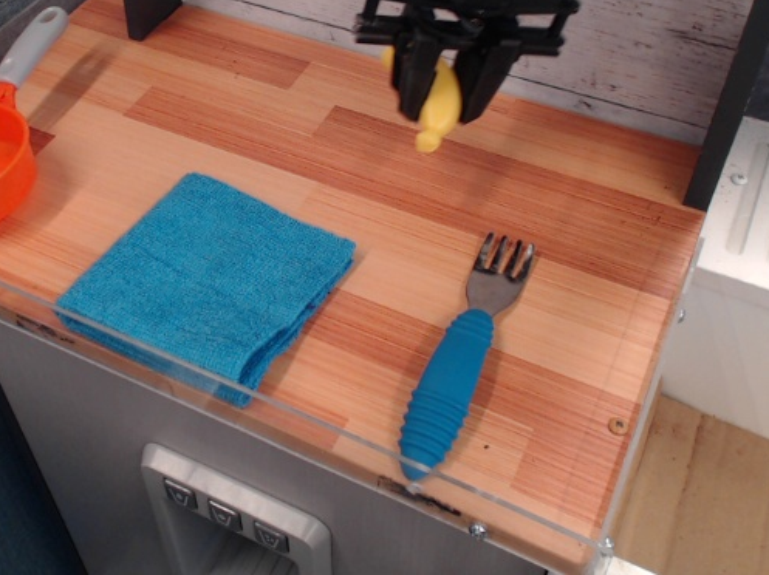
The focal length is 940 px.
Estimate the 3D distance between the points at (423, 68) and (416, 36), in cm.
1.8
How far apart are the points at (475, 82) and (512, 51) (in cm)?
2.5
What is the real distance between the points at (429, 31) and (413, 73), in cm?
2.2
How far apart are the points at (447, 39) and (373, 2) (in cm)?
4.1
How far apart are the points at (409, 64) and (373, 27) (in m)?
0.024
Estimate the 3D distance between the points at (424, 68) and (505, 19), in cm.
4.4
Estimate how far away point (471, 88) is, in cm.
45.2
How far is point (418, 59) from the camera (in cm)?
42.5
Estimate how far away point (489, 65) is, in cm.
43.4
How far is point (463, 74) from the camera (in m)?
0.462
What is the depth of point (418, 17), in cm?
42.0
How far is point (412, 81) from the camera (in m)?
0.434
